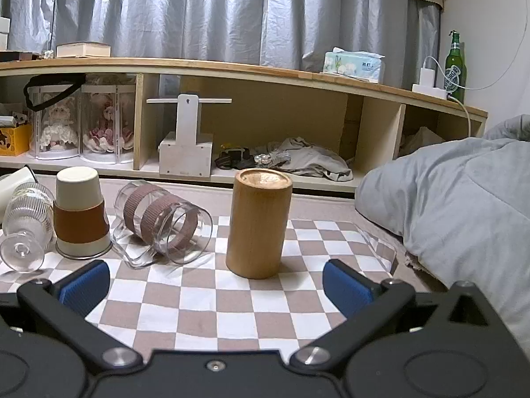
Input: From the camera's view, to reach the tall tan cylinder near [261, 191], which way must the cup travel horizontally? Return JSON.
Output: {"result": "right"}
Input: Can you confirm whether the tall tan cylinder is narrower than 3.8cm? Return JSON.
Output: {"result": false}
